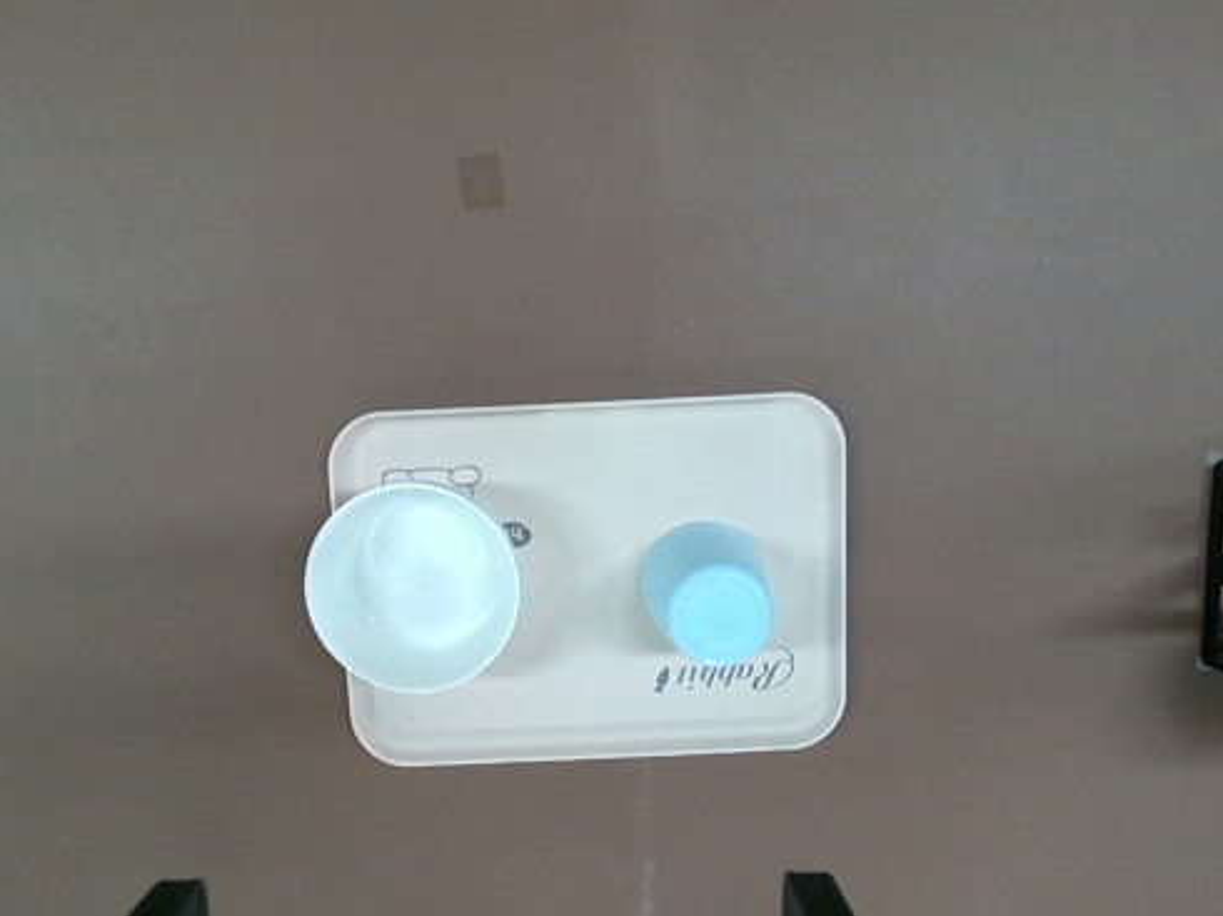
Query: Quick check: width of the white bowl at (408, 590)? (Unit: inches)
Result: 4.7 in.
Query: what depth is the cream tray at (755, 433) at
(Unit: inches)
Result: 22.6 in.
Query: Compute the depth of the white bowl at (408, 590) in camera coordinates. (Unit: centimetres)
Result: 57.7 cm.
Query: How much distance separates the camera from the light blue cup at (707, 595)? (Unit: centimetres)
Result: 50.3 cm.
